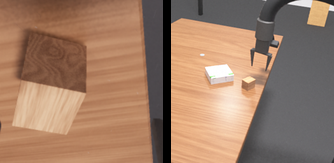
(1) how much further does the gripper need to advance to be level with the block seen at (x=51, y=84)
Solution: Roughly 1.6 inches ahead of the tips.
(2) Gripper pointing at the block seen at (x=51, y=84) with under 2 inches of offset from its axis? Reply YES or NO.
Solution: YES.
